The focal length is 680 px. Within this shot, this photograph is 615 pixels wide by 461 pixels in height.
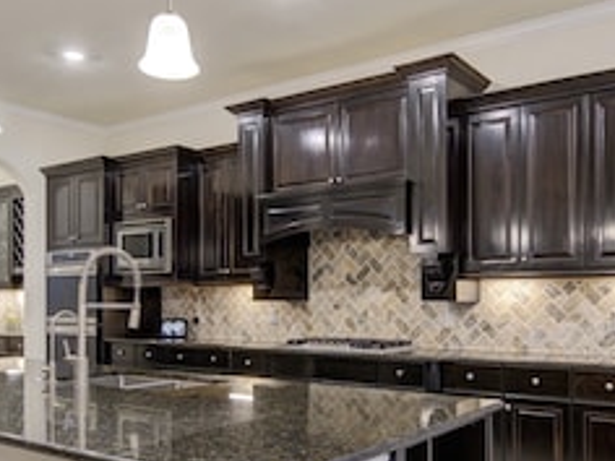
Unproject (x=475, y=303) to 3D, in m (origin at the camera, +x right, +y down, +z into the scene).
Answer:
(1.12, 0.50, 4.48)

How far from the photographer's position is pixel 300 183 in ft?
15.9

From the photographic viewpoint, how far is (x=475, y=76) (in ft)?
14.6

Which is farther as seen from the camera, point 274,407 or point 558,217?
point 558,217

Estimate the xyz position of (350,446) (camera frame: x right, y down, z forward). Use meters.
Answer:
(0.10, 0.48, 1.47)

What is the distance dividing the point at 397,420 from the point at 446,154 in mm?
2672

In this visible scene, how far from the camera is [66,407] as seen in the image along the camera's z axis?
6.60 feet

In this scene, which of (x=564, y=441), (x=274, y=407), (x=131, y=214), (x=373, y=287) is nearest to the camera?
(x=274, y=407)

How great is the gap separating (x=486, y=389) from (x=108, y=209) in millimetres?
3721

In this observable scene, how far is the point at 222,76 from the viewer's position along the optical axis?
18.2 feet

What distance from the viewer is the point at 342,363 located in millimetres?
4374

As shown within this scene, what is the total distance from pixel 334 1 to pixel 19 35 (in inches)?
84.2

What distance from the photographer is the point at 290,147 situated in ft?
16.2

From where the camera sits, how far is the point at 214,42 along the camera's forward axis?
189 inches

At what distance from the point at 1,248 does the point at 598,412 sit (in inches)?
246

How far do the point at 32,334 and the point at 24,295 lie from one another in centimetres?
44

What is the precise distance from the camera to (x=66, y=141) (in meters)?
6.81

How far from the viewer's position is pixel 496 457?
12.3ft

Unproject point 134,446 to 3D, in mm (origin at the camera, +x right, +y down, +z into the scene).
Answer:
(-381, 483, 1470)

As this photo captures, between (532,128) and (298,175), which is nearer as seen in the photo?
(532,128)

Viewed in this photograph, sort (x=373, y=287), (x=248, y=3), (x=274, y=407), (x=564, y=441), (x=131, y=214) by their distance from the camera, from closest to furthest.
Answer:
(x=274, y=407)
(x=564, y=441)
(x=248, y=3)
(x=373, y=287)
(x=131, y=214)

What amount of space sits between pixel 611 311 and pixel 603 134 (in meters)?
1.03

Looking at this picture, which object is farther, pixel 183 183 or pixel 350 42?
pixel 183 183
